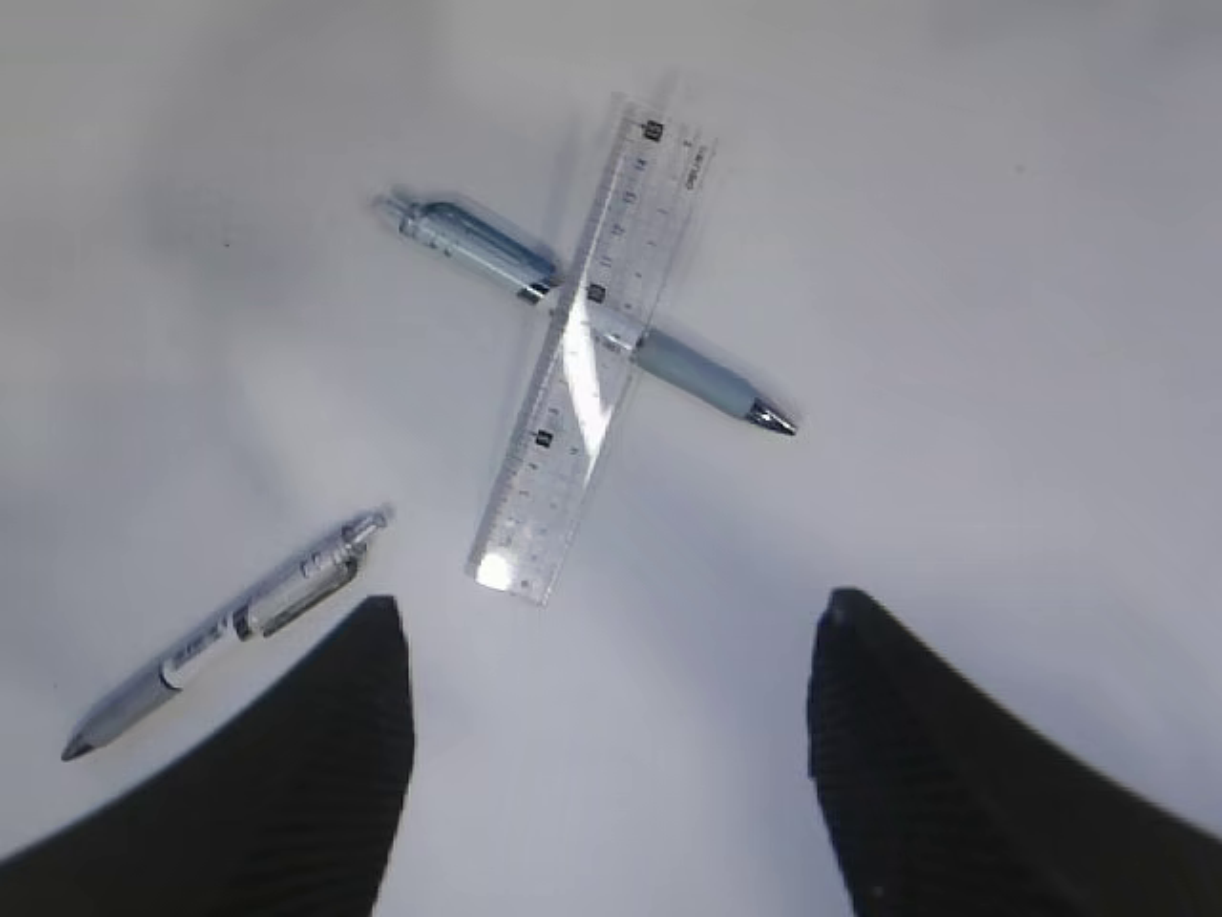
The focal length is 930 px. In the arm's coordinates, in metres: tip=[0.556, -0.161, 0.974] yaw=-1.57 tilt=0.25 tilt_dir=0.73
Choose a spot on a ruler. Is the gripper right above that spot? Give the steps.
Ruler: at (655, 170)
Where the gripper would land: (691, 372)
Offset right in the image ≈ -0.013 m
Offset up in the image ≈ 0.061 m
Image right, in the arm's axes = (cos(yaw), sin(yaw)) = (cos(-1.57), sin(-1.57)) = (0.001, -1.000)
Image up, in the arm's axes = (-sin(yaw), cos(yaw)) = (1.000, 0.001)
Move = offset right · image right + offset up · image up = -0.013 · (0.001, -1.000) + 0.061 · (1.000, 0.001) = (0.061, 0.013) m
Goal = tip + move = (0.556, -0.161) + (0.061, 0.013) = (0.617, -0.148) m
Distance to move = √(0.061² + 0.013²) = 0.062 m
Lined up (within 0.02 m)? 0.062 ≥ 0.02, so no
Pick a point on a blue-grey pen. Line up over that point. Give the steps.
Blue-grey pen: at (319, 572)
Where the gripper would land: (691, 372)
Offset right in the image ≈ -0.121 m
Offset up in the image ≈ -0.069 m
Image right, in the arm's axes = (cos(yaw), sin(yaw)) = (cos(-1.57), sin(-1.57)) = (0.001, -1.000)
Image up, in the arm's axes = (-sin(yaw), cos(yaw)) = (1.000, 0.001)
Move = offset right · image right + offset up · image up = -0.121 · (0.001, -1.000) + (-0.069) · (1.000, 0.001) = (-0.069, 0.121) m
Goal = tip + move = (0.556, -0.161) + (-0.069, 0.121) = (0.487, -0.040) m
Distance to move = √((-0.069)² + 0.121²) = 0.139 m
Lined up already (within 0.02 m)? 0.139 ≥ 0.02, so no
